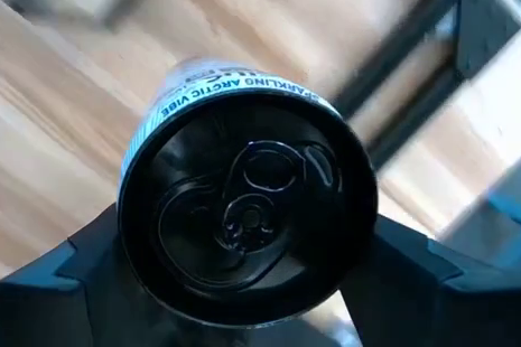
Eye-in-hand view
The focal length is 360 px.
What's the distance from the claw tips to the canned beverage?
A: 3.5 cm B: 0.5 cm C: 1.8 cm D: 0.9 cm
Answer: A
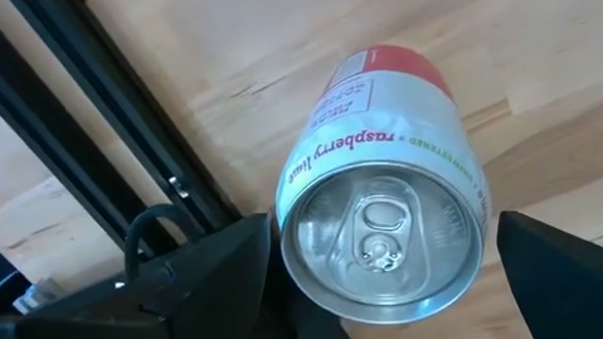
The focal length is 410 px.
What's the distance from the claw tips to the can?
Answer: 1.2 cm
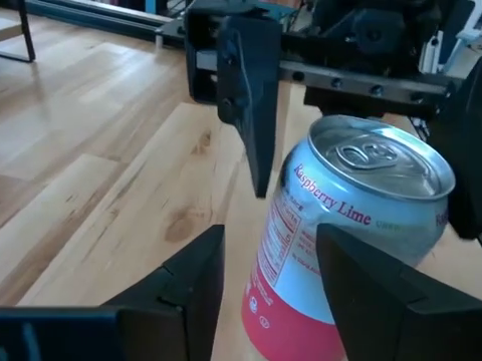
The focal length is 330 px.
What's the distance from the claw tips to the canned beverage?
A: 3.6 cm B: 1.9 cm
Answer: A
